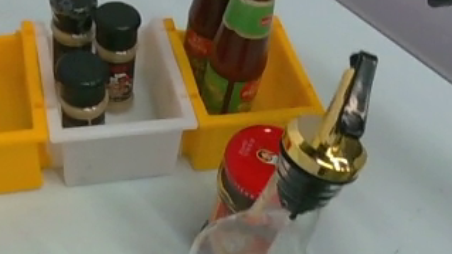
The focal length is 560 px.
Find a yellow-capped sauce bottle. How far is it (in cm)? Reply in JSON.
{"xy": [237, 61], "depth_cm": 47.7}
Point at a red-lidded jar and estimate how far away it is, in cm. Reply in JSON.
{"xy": [252, 149], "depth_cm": 38.0}
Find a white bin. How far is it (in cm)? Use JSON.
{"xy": [136, 145], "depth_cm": 47.0}
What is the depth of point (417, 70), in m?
0.694
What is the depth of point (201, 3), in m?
0.501
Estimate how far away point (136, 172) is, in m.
0.503
